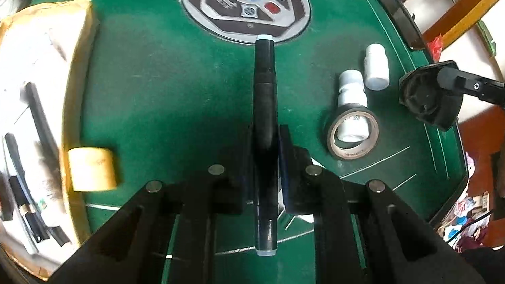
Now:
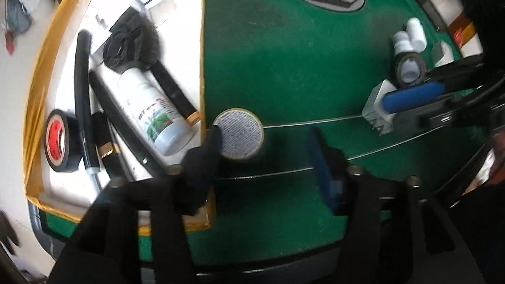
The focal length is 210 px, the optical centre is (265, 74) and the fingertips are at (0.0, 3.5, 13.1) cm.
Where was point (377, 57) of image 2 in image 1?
[310, 108]
